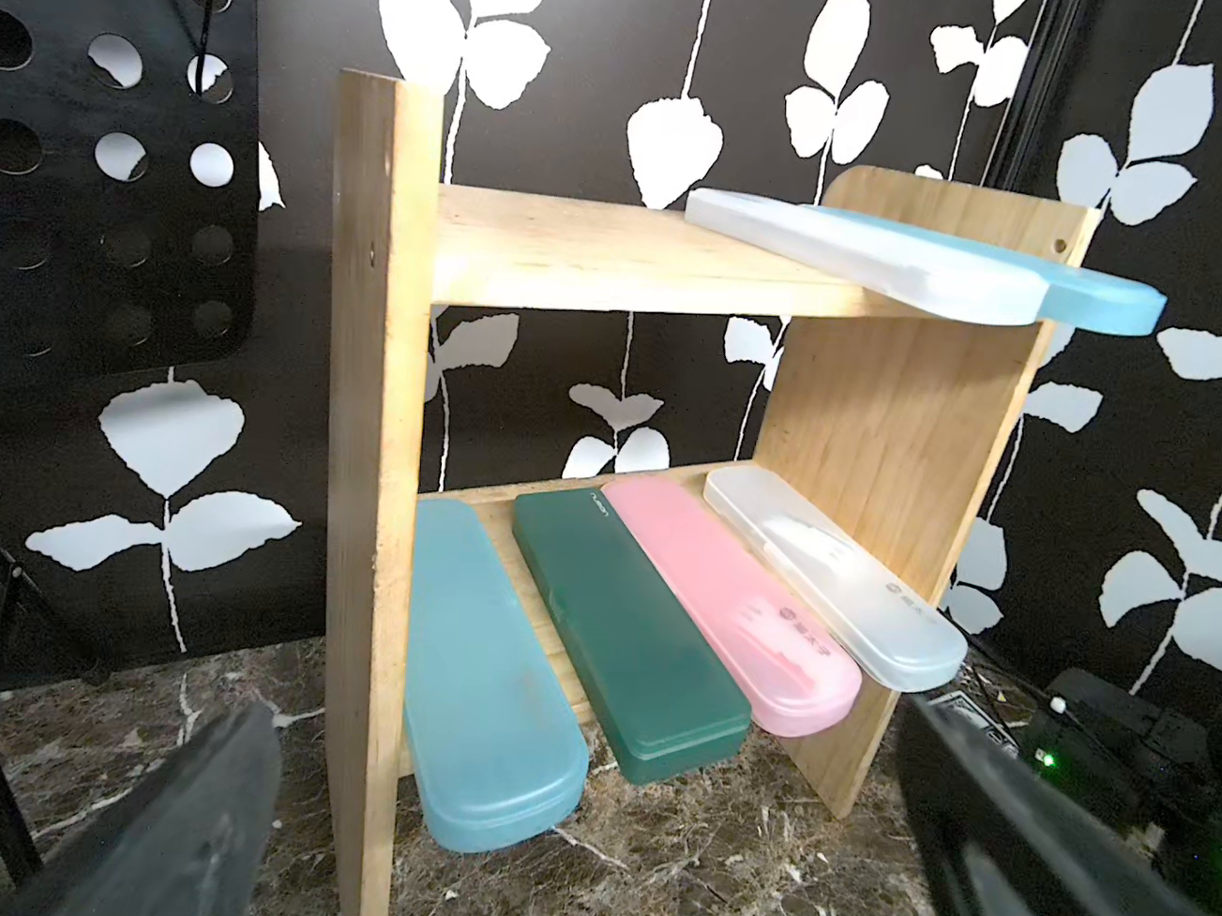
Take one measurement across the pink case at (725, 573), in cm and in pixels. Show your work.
Actual size ≈ 20.3 cm
Endpoints: (662, 478), (827, 725)
Size in pixels = sqrt((827 - 662)^2 + (725 - 478)^2) = 297 px
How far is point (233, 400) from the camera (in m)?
0.536
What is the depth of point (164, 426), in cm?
52.2
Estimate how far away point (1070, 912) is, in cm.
6.5
